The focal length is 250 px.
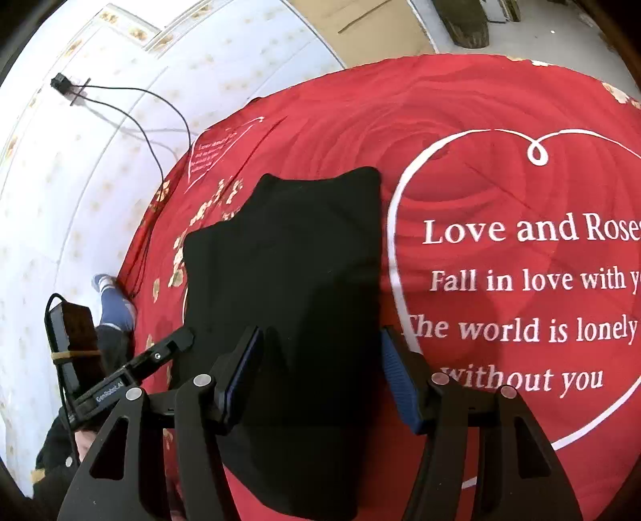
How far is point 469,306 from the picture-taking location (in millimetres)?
99

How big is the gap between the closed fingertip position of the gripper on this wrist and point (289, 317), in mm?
23

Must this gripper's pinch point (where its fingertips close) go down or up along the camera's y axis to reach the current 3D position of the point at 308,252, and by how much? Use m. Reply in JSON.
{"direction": "up", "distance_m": 0.047}

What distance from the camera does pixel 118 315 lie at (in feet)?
1.378

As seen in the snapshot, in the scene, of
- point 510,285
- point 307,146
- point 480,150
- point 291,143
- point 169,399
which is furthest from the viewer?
point 291,143

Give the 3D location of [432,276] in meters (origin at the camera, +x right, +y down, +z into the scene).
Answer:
(0.058, 0.004, 0.116)

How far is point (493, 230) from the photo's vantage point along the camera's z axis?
100 millimetres

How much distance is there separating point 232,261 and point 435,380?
0.167 meters

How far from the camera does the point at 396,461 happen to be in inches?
3.51

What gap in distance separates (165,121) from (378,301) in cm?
65.7

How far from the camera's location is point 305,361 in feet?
0.416

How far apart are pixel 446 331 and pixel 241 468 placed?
0.509 ft

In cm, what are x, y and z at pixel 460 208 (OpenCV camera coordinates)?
(7.8, -3.3, 11.5)

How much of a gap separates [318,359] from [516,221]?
126 millimetres

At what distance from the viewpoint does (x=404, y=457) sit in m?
0.088

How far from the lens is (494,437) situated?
0.047m

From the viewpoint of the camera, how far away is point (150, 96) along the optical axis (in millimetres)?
389

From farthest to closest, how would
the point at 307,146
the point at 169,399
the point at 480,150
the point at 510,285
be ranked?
the point at 307,146, the point at 480,150, the point at 510,285, the point at 169,399

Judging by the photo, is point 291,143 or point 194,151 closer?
point 291,143

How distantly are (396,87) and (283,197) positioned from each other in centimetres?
17.5

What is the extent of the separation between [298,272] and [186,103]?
62.3 centimetres

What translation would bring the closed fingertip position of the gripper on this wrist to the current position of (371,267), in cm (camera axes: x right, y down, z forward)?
(2.8, -3.8, 0.5)

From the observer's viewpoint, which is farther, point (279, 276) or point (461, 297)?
point (279, 276)

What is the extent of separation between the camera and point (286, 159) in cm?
24.5

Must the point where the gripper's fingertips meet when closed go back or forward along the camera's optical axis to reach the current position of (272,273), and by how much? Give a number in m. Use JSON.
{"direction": "forward", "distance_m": 0.032}

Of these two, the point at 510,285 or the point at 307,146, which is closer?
the point at 510,285

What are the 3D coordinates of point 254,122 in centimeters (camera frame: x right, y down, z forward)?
(-13.5, -31.0, 44.1)
